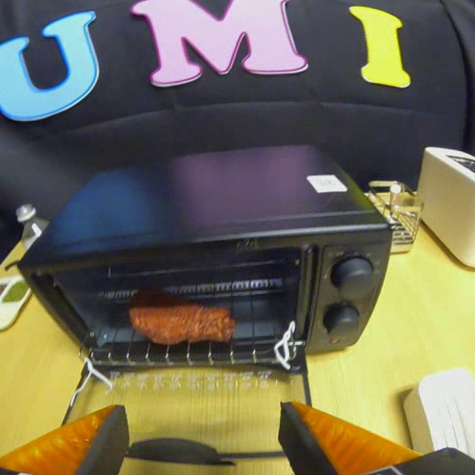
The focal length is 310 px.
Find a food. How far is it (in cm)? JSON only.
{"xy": [170, 318], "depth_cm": 30.6}
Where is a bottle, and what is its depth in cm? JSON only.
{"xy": [34, 223], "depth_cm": 41.1}
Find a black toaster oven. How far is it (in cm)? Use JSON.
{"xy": [247, 230], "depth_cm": 22.7}
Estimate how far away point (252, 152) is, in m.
0.353
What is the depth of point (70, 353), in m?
0.404
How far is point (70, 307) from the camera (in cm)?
31.6
